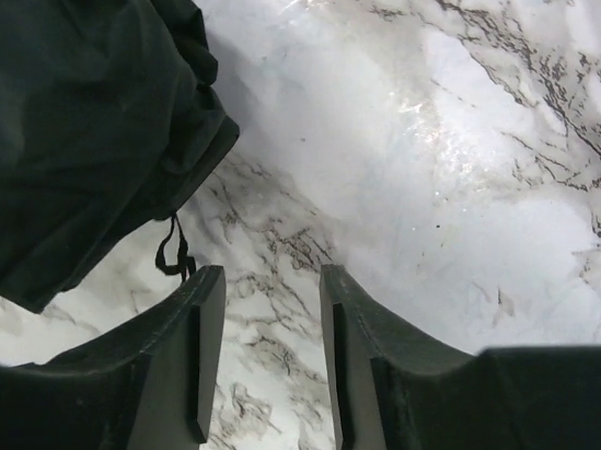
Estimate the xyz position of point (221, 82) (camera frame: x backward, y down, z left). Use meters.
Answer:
(-0.184, -0.061, 0.034)

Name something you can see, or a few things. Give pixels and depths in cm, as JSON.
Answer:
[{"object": "umbrella", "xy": [48, 118], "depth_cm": 10.6}]

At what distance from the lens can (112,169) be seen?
0.116m

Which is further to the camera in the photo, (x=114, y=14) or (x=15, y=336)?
(x=15, y=336)

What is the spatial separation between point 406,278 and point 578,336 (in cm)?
8.1

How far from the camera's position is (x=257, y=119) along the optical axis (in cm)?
18.6

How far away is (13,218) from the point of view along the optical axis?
0.108 meters

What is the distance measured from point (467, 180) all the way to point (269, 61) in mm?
97

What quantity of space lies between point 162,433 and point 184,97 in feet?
0.318

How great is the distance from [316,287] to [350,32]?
4.42 inches

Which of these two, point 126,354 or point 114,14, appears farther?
point 114,14

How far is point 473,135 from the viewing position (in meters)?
0.177

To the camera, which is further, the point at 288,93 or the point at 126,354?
the point at 288,93

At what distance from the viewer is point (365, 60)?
0.174 meters

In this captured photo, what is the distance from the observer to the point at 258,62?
7.07 inches

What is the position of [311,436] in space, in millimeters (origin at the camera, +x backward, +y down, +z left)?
(-226, 111, -6)

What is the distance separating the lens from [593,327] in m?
0.193

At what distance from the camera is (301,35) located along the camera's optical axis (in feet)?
0.573
